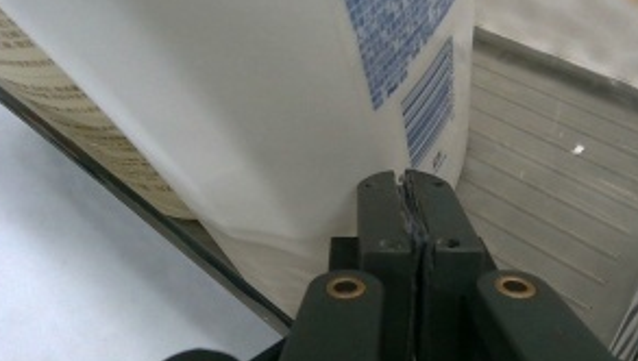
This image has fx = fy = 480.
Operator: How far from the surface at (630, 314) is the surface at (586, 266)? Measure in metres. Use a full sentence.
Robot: The real-world distance between the surface at (586, 266) and the surface at (630, 314) is approximately 0.018 metres.
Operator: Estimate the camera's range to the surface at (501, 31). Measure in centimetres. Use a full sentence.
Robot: The depth of the surface at (501, 31) is 19.7 centimetres.
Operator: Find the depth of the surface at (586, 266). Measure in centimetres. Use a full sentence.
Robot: From the viewpoint of this photo, the surface at (586, 266) is 14.6 centimetres away.
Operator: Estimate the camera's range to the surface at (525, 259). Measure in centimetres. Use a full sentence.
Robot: The camera sees the surface at (525, 259) at a depth of 15.1 centimetres.
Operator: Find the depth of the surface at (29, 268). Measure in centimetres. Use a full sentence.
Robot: The estimated depth of the surface at (29, 268) from the camera is 19.5 centimetres.
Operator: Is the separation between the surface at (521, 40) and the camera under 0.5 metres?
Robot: yes
